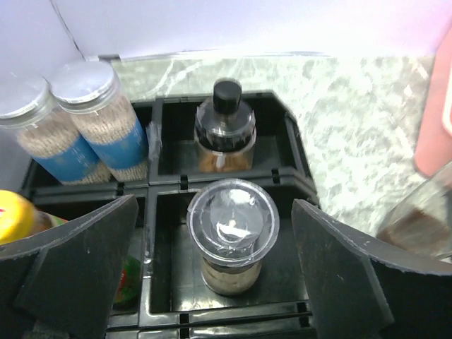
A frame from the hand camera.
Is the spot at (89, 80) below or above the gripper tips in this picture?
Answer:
above
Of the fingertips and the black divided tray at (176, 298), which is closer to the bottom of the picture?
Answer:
the black divided tray at (176, 298)
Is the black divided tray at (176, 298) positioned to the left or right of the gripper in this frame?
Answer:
left
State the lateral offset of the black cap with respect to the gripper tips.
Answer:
0.6 cm to the right
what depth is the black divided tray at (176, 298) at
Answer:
28.3 cm
